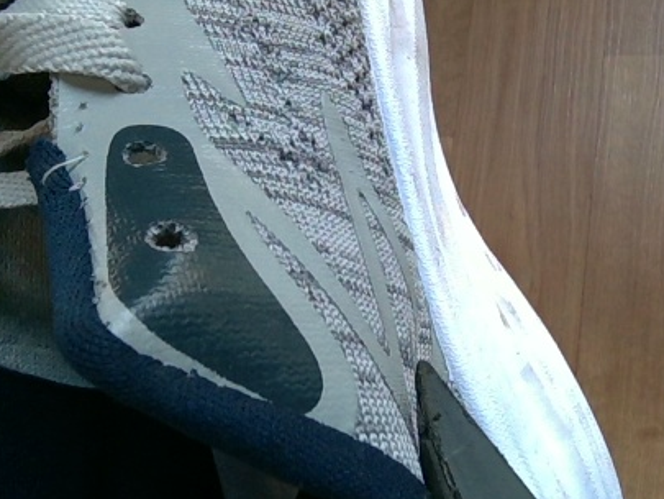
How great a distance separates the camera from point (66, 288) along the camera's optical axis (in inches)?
2.64

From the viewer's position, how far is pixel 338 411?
0.071 meters

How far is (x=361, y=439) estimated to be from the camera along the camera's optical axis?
71mm

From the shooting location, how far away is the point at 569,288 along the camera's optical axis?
488 millimetres

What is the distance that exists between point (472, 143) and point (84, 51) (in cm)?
47.3

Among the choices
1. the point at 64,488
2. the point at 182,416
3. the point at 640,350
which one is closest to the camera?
the point at 182,416

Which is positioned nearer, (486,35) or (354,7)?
(354,7)

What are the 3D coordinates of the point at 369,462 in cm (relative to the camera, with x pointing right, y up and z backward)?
(0.4, -2.2, -6.7)

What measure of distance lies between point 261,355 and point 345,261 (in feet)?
0.066

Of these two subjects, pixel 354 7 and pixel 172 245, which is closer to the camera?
pixel 172 245

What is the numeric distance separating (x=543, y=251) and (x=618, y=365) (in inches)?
3.85

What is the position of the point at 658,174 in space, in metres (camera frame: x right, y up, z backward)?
(0.241, 0.055, -0.475)

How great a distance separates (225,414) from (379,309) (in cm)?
2.7

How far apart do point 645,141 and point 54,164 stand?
0.490 m

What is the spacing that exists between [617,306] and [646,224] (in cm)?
6.4

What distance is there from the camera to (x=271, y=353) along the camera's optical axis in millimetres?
69

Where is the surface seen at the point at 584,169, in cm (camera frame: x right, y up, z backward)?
(19.3, 6.1, -49.4)

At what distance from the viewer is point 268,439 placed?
6.4 cm

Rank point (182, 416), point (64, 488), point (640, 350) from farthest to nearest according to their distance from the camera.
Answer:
point (640, 350) → point (64, 488) → point (182, 416)

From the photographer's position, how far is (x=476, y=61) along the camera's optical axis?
545 mm

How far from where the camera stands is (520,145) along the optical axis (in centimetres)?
51.5

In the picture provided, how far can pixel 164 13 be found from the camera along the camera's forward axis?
95 mm

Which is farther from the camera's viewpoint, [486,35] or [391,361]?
[486,35]
